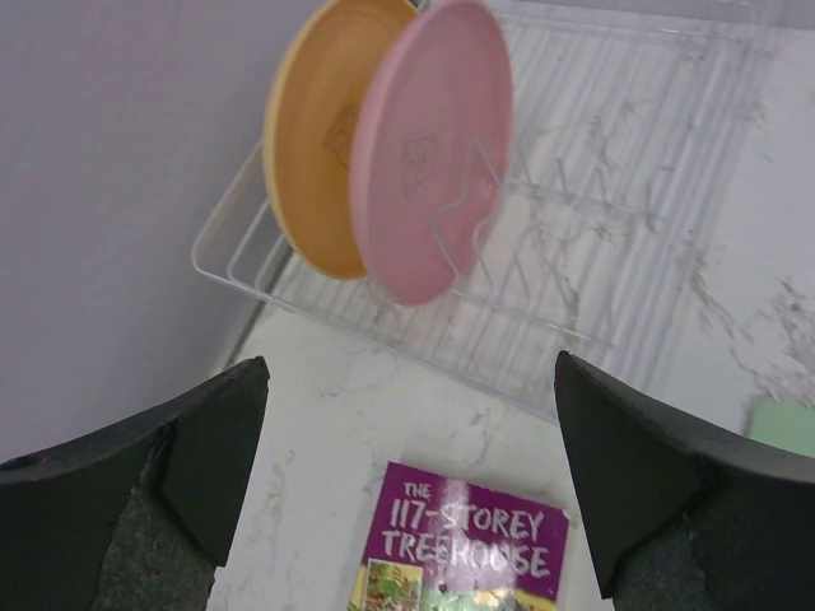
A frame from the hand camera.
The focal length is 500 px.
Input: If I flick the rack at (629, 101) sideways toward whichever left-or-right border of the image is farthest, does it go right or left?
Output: left
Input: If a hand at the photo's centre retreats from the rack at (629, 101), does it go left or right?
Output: left
